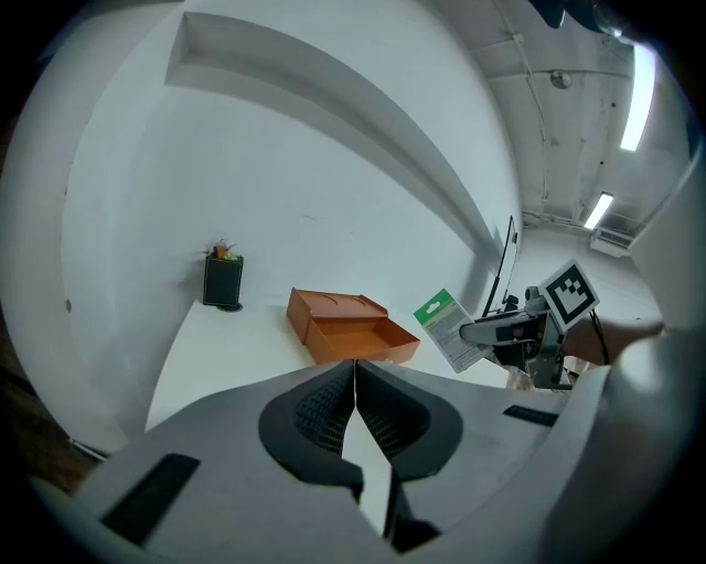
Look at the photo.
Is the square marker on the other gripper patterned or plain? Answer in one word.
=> Patterned
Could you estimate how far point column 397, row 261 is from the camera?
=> Approximately 0.891 m.
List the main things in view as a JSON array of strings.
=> ["orange-brown open box", "white table", "black container with a plant-like top", "green and white package", "gripper with a square marker", "black gripper fingers", "ceiling lights"]
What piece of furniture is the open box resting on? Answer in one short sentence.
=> The open box is on a white table.
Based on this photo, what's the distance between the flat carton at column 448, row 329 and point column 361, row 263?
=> Approximately 0.543 m.
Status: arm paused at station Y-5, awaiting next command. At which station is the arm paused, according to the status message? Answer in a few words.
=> Station Y-5
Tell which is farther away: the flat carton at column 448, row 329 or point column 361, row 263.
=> Point column 361, row 263.
